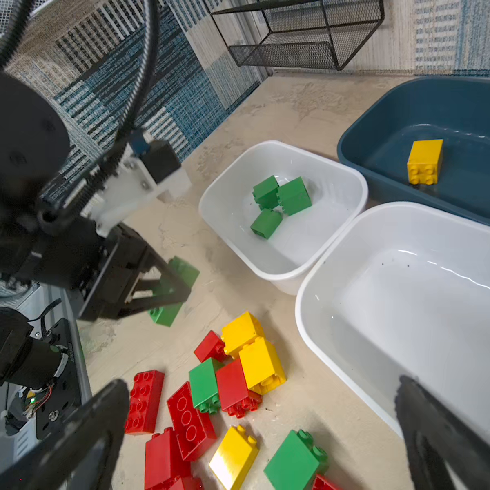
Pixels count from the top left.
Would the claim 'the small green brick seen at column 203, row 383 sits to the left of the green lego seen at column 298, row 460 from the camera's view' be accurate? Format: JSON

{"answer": "yes"}

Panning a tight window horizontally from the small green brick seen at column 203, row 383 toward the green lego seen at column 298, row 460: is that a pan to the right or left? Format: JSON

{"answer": "right"}

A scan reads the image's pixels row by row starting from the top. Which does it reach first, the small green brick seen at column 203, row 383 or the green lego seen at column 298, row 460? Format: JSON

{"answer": "the small green brick"}

